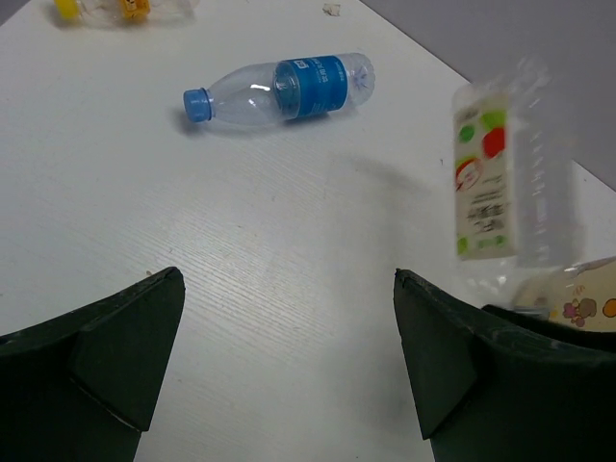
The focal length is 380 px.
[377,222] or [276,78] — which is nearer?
[276,78]

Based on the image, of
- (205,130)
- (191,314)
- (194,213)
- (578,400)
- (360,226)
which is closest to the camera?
(578,400)

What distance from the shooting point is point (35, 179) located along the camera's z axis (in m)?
0.35

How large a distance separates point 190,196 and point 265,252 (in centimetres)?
9.8

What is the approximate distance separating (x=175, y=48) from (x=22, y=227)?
0.25 m

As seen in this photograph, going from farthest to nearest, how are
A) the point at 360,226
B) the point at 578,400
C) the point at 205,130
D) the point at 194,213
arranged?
the point at 360,226 → the point at 205,130 → the point at 194,213 → the point at 578,400

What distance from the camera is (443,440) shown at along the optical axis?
9.6cm

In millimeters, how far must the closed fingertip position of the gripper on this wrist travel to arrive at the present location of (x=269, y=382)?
261

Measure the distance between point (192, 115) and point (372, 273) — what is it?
26.6 cm

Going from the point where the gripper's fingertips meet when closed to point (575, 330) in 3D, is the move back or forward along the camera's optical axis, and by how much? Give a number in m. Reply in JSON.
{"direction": "forward", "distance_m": 0.094}

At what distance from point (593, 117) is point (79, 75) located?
2.279 feet

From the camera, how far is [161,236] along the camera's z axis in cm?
37.5

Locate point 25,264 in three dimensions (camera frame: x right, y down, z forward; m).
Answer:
(-0.242, 0.026, 0.329)

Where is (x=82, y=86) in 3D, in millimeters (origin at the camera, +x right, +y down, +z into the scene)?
(-226, -153, 386)

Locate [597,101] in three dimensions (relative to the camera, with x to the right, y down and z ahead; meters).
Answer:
(0.430, -0.193, 0.542)

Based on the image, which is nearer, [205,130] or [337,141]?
[205,130]

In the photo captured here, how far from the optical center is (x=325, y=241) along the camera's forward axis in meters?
0.44

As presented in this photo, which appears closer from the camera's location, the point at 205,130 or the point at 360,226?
the point at 205,130

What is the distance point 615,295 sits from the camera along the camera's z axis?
0.38 metres

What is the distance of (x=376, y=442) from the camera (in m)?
0.40

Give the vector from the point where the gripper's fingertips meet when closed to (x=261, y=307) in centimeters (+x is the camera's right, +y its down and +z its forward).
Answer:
(-3.5, 5.9, 24.2)

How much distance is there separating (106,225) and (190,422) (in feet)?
0.65

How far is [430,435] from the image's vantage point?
105 mm

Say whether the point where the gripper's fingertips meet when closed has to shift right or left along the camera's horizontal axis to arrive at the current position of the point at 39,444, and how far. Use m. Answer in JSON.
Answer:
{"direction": "left", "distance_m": 0.046}

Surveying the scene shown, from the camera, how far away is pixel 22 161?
0.35m

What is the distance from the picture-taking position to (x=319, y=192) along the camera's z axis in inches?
17.74

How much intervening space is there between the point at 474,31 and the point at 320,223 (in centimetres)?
36.6
